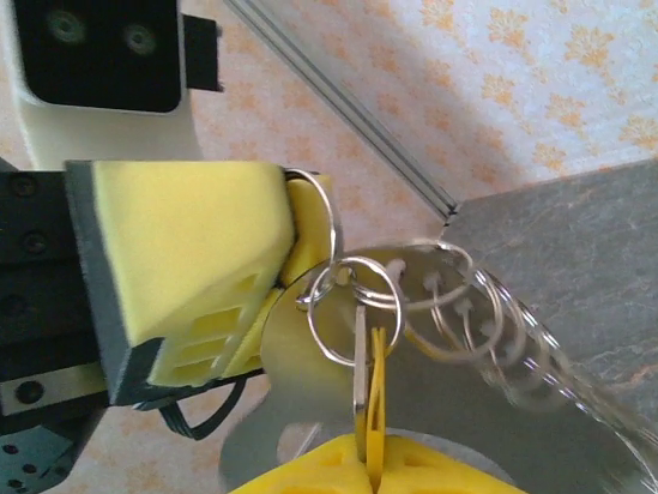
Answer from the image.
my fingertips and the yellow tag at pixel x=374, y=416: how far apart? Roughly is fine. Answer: It measures 2 cm.
